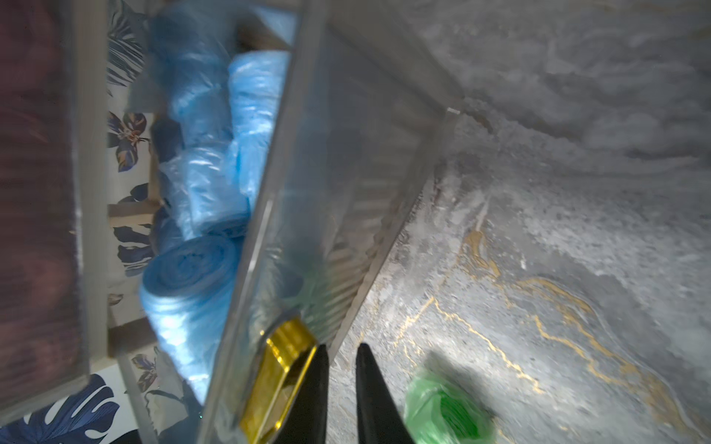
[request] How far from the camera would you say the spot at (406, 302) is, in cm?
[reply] 19.2
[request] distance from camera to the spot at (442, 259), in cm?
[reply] 17.3
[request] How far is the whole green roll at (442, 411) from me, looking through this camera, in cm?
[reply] 15.8
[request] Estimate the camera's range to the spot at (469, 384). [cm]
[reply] 16.8
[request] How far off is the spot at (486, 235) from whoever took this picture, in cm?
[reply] 15.5
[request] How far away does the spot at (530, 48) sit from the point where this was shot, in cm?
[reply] 13.5
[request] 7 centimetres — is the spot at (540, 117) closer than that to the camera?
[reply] No.
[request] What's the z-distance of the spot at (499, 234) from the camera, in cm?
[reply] 15.1
